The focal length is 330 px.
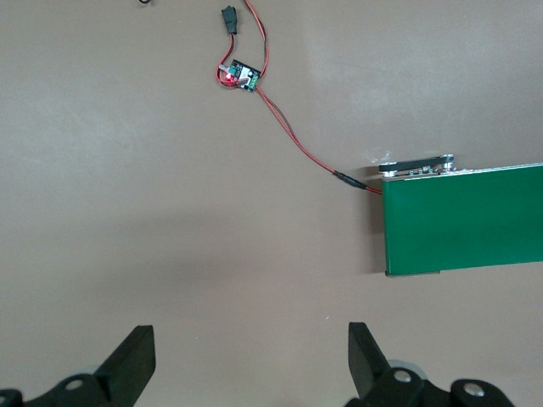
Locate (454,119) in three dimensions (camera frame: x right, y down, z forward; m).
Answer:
(0.295, -0.144, 0.534)

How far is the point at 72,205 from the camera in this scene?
1.920 ft

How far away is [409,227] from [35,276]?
0.673 m

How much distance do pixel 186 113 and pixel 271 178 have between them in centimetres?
17.9

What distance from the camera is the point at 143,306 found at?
616 millimetres

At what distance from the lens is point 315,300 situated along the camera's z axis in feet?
1.974

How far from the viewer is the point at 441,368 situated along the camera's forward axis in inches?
24.33

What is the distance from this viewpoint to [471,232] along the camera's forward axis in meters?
0.496

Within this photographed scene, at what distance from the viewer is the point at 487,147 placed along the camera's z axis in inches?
21.28

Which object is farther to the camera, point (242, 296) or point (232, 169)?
point (242, 296)

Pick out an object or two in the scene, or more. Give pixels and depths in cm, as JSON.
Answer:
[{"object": "board", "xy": [237, 75], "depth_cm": 52.3}]

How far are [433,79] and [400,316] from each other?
415 mm

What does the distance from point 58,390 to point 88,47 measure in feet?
1.931

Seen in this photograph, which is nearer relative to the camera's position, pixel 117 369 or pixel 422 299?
pixel 117 369

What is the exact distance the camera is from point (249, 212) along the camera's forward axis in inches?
22.67

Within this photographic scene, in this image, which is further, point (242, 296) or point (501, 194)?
point (242, 296)

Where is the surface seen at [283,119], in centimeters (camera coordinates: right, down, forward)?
(1.6, -14.5, 54.5)

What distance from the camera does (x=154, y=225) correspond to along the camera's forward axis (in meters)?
0.587
